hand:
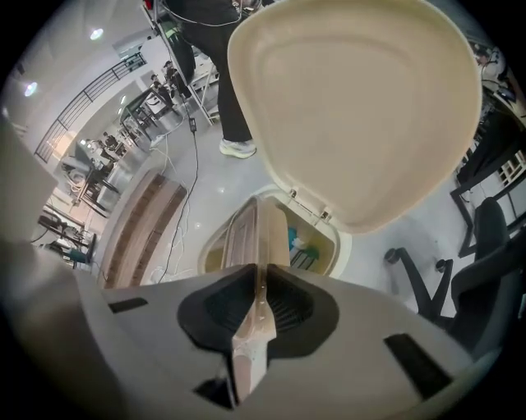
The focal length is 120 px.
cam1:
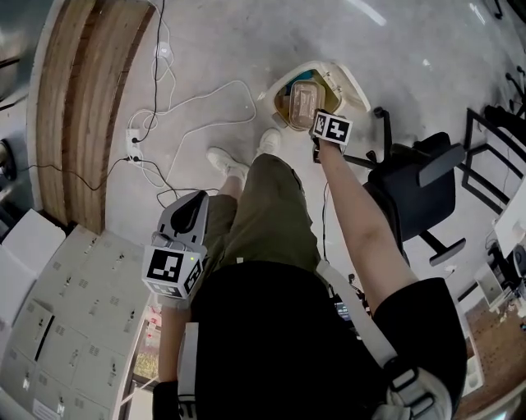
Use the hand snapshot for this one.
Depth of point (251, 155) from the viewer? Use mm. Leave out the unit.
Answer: 956
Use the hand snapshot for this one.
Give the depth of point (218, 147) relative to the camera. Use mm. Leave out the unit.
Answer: 1165
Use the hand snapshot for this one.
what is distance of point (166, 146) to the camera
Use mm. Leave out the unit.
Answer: 1178
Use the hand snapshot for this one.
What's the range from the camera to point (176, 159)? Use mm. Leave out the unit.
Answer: 1326
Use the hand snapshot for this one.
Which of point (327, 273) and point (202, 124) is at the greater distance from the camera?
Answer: point (202, 124)
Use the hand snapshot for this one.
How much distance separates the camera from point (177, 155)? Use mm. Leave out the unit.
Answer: 1336
